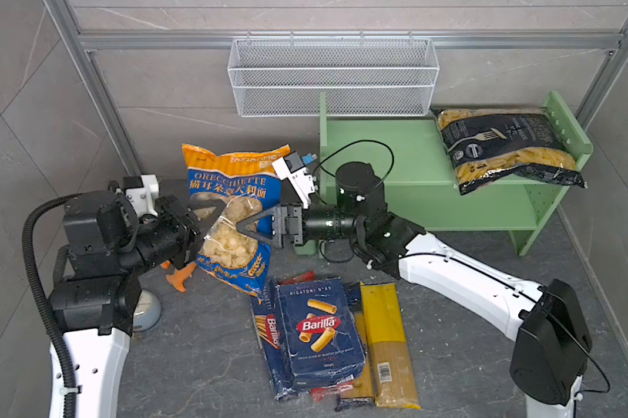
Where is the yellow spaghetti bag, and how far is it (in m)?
(394, 387), 0.833 m
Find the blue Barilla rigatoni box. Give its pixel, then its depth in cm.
(323, 336), 83.6 cm
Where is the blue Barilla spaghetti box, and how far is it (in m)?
(295, 303), 0.876 m
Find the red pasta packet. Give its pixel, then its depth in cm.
(318, 394), 83.4 cm
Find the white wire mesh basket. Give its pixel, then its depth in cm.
(275, 66), 93.5 cm
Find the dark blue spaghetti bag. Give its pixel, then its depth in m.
(362, 395), 0.823 m
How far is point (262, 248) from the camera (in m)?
0.681
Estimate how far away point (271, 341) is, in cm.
87.8
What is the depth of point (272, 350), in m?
0.875
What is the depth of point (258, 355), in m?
0.890
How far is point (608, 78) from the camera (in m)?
0.989
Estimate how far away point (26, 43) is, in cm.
81.6
